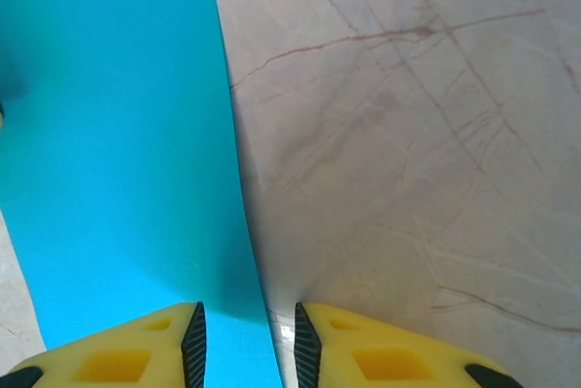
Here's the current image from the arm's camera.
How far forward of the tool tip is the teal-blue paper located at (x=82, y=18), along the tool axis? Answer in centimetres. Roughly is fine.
3
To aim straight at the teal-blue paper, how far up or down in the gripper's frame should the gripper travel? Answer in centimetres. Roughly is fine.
up 6
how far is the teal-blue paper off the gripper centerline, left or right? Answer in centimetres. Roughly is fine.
left 4
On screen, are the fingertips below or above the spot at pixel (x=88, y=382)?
above
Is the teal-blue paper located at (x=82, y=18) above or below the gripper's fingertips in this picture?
above
